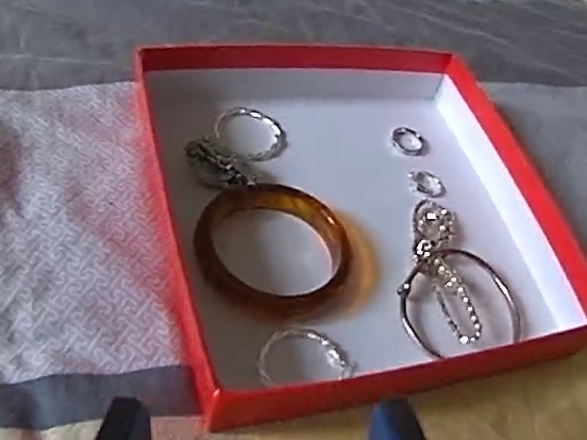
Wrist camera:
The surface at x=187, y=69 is 2.6 centimeters above the bed.
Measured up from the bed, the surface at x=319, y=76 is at 2.2 centimeters.
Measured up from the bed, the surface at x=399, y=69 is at 3.0 centimeters.
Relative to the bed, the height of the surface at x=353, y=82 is 1.8 centimeters.
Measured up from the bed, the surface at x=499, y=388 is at 0.0 centimeters.
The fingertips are 11.7 centimeters off the bed.
